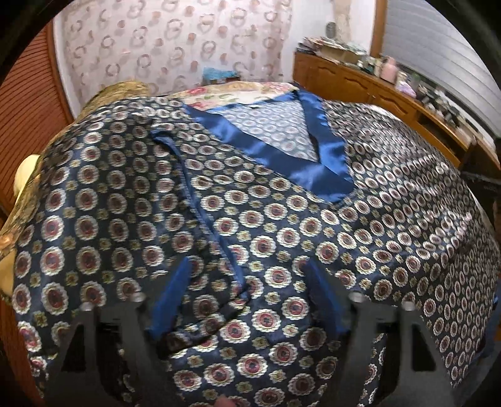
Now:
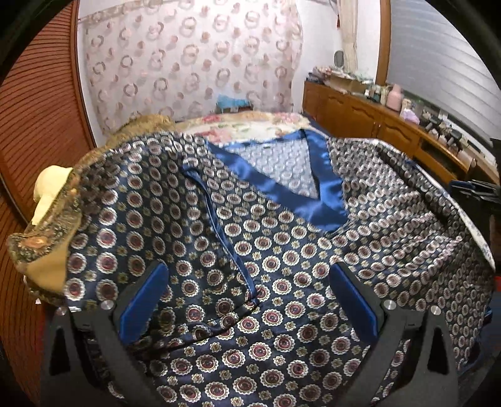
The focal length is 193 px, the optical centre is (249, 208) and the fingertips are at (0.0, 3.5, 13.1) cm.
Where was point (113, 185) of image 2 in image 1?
[66, 161]
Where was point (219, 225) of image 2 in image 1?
[196, 197]
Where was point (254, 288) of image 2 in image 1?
[243, 280]
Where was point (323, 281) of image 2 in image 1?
[330, 267]
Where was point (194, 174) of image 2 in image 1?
[166, 138]
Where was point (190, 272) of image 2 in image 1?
[162, 260]
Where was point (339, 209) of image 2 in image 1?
[343, 175]
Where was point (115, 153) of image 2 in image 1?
[77, 126]
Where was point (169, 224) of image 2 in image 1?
[133, 201]
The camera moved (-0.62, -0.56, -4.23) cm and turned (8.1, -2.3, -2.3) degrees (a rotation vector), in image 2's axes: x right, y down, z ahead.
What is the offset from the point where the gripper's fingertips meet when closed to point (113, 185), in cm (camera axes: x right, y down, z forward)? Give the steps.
In image 1: (66, 161)
Lens distortion: too large to triangulate
Depth by eye ≈ 13.7 cm
Right of the camera ≈ -11.8 cm
Down from the camera ≈ -2.0 cm
Offset = (right, down, depth) − fingertips = (-11.8, -2.0, 13.7) − (0.0, 3.5, 13.1) = (-11.8, -5.5, 0.6) cm
Between the fingers? no
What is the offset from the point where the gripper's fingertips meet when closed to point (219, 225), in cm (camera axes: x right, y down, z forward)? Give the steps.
In image 1: (196, 197)
Lens distortion: too large to triangulate
Depth by eye ≈ 19.0 cm
Right of the camera = (x − centre x) × depth ÷ focal length = (219 − 249) × 19.0 ÷ 193 = -3.0 cm
Down from the camera = (y − centre y) × depth ÷ focal length = (225 − 208) × 19.0 ÷ 193 = 1.7 cm
Offset = (right, down, depth) − fingertips = (-3.0, 1.7, 19.0) − (0.0, 3.5, 13.1) = (-3.0, -1.8, 5.9) cm
Between the fingers? no
